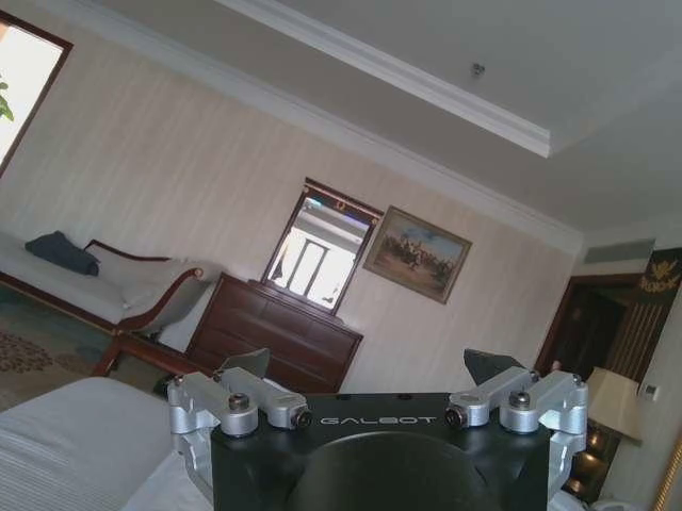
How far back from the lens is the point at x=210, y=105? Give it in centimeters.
362.0
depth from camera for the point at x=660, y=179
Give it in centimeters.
254.5
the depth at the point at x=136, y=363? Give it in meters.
2.999
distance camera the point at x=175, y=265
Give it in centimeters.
307.1
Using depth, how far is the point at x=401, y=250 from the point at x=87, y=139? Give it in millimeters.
2818
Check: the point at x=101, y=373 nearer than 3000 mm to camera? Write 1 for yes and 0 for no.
1
